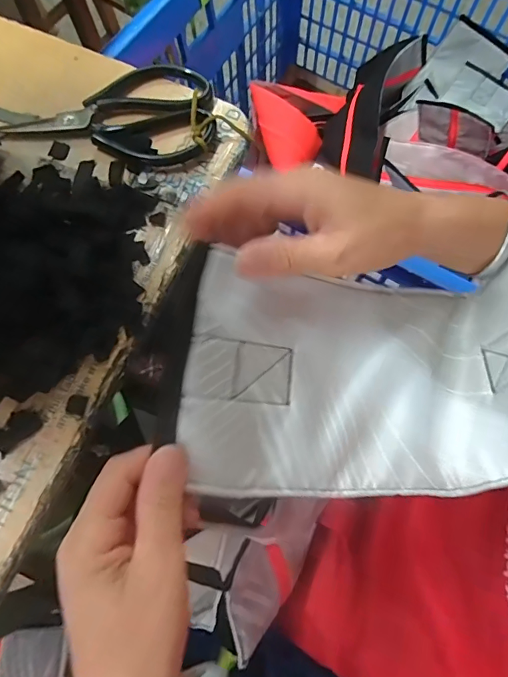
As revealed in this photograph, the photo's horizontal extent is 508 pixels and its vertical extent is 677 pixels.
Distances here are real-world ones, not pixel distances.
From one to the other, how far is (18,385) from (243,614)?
28.1 cm

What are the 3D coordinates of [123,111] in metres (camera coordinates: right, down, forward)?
(-0.111, -0.195, 0.368)

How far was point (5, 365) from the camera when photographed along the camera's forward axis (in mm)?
322

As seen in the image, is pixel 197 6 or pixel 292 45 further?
pixel 292 45

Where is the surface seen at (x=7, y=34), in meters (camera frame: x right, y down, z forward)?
(-0.227, -0.281, 0.396)

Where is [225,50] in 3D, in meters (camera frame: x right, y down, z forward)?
(-0.056, -0.562, 0.805)

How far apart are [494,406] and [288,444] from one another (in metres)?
0.124

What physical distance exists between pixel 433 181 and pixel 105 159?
0.575 m

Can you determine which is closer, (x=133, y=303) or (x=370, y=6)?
(x=133, y=303)

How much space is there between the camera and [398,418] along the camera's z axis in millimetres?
276

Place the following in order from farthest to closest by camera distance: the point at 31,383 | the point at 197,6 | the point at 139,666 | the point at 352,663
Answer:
1. the point at 197,6
2. the point at 352,663
3. the point at 31,383
4. the point at 139,666

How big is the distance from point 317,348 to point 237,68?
83.0cm

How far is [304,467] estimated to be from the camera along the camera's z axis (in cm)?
26.7

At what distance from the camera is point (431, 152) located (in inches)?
27.43

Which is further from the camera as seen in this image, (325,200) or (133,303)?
(133,303)

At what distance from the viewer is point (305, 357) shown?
0.910 ft

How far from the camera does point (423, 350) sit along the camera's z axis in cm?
28.9

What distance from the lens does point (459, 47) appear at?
0.785 m

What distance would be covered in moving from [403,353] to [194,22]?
0.716 meters

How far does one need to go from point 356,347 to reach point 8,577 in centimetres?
25.3

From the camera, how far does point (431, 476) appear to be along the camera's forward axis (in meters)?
0.264

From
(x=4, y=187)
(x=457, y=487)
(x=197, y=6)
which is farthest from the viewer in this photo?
(x=197, y=6)

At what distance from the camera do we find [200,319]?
0.248m
